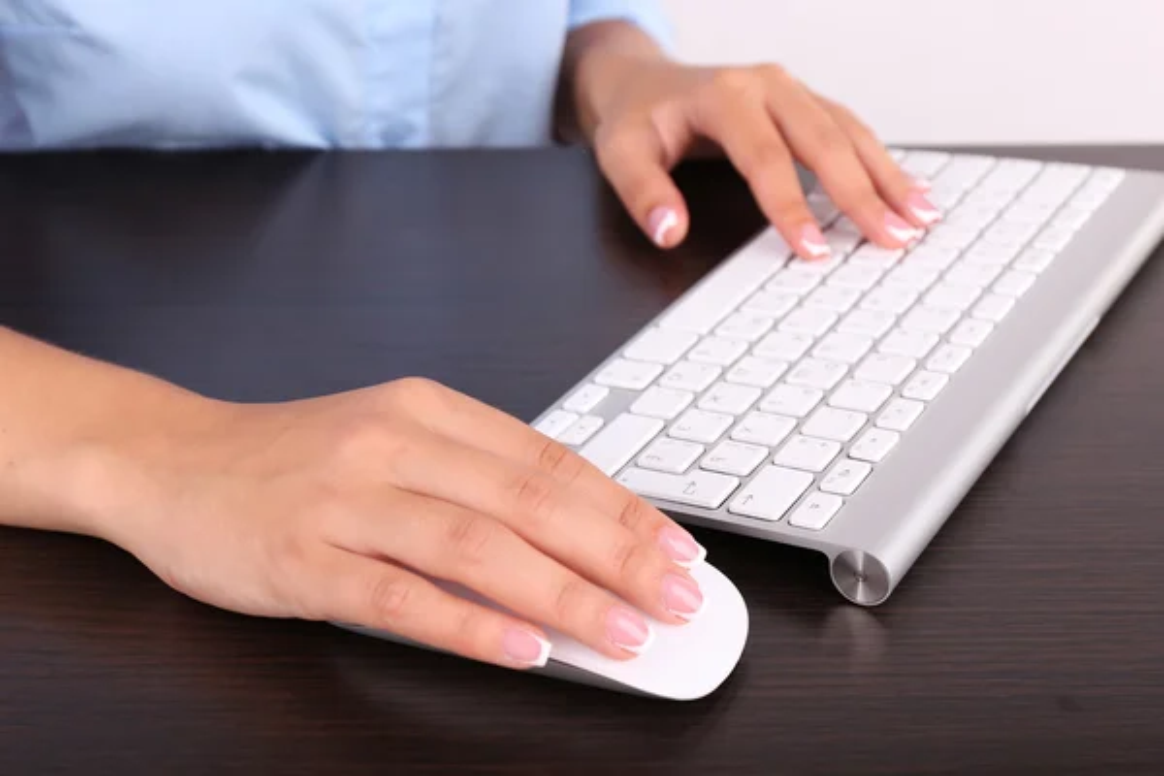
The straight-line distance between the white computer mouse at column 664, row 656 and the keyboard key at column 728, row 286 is 216 mm.
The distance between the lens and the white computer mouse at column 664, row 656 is 561 mm.
